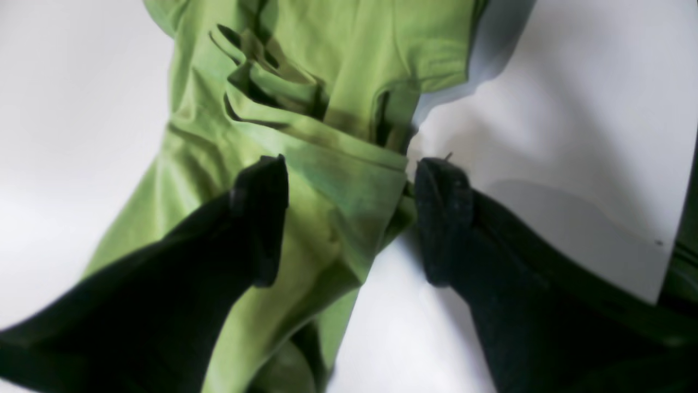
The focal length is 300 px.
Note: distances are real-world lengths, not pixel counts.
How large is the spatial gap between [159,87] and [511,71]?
0.814ft

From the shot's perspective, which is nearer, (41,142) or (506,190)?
(506,190)

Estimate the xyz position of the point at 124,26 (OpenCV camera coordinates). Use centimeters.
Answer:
(-19.6, -14.7, 24.8)

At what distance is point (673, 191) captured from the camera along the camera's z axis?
135mm

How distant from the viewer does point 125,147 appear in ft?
0.775

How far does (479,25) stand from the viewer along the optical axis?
0.540 ft

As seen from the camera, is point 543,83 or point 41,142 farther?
point 41,142

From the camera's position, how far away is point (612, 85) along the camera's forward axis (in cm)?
14.6

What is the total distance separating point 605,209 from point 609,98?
0.182 ft

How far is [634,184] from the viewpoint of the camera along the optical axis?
5.53 inches

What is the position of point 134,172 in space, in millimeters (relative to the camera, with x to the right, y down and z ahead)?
(-174, -21, 232)

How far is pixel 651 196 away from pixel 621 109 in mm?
44

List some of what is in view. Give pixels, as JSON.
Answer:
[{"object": "t-shirt", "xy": [338, 60]}]

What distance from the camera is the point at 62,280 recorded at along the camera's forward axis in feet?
0.814

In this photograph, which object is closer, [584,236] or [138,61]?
[584,236]

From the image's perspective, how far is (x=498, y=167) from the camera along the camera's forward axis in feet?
0.522

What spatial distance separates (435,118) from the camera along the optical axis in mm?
170

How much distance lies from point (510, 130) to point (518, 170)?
2.2 centimetres
